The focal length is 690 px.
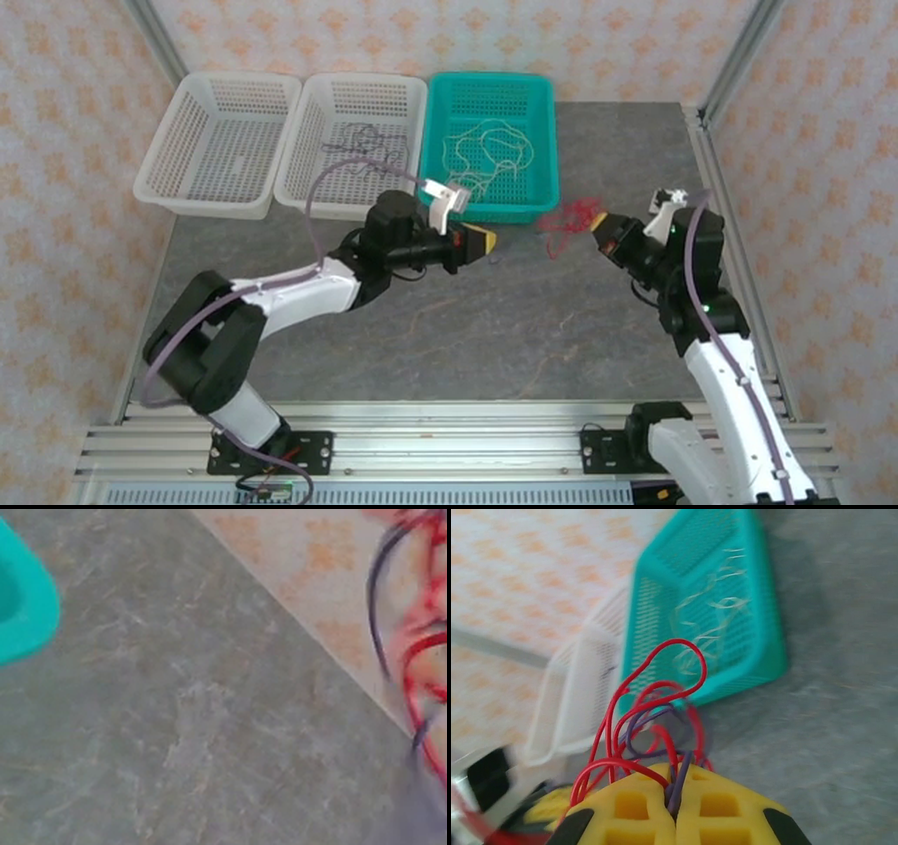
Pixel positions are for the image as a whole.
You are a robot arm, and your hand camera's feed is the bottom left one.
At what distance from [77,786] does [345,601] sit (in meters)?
0.392

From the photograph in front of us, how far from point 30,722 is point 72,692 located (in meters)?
0.036

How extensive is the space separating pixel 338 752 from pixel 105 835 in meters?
0.217

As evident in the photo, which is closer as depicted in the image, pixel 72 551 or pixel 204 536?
pixel 72 551

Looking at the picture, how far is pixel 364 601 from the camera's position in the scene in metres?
0.645

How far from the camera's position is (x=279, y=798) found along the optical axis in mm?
412

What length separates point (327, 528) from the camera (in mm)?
643

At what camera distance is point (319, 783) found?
1.464 ft

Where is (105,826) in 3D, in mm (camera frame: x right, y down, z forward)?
(-56, 71, 324)

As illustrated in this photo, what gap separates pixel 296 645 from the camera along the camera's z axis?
0.555 meters

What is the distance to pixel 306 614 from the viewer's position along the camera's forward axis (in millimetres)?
676

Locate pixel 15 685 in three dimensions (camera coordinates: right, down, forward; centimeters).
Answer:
(-10.4, 0.5, 35.2)

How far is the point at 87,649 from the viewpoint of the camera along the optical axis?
404mm

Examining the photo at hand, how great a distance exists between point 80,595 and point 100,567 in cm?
3.9

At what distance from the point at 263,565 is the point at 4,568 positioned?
46.2cm

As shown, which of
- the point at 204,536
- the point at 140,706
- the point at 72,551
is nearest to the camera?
the point at 140,706

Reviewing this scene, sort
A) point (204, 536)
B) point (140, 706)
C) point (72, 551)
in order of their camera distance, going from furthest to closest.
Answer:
point (204, 536)
point (72, 551)
point (140, 706)

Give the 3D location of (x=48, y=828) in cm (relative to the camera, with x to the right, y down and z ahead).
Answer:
(-7.8, 6.8, 30.5)

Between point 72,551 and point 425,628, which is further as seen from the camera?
point 425,628

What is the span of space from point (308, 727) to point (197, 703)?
0.317 ft

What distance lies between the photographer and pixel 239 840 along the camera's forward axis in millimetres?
367

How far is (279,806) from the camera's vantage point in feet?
1.334
